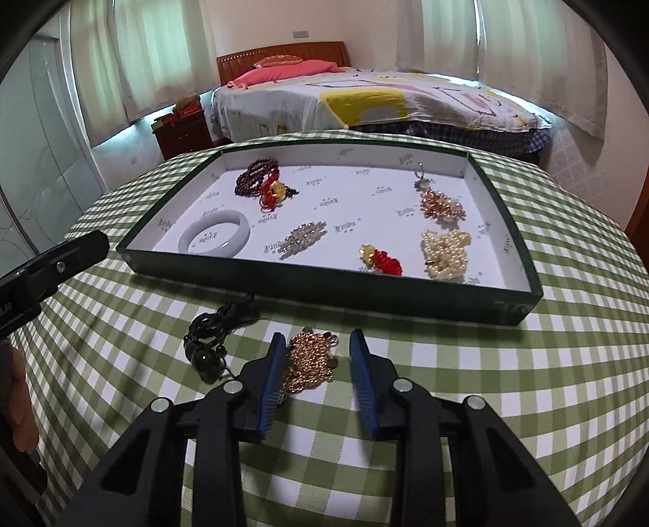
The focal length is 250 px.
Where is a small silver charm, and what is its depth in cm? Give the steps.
Location: (303, 236)
Edges: (278, 252), (326, 223)
Span in the image = sqrt((326 - 278)^2 + (252 - 223)^2) = 56 px
Real span: about 4.5 cm
Depth = focal length * real span / span in the image = 250 * 4.5 / 56 = 20.1 cm
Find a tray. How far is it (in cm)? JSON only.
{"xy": [352, 185], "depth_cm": 24.7}
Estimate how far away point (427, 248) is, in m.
0.164
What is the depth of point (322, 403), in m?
0.115
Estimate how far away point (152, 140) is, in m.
1.711
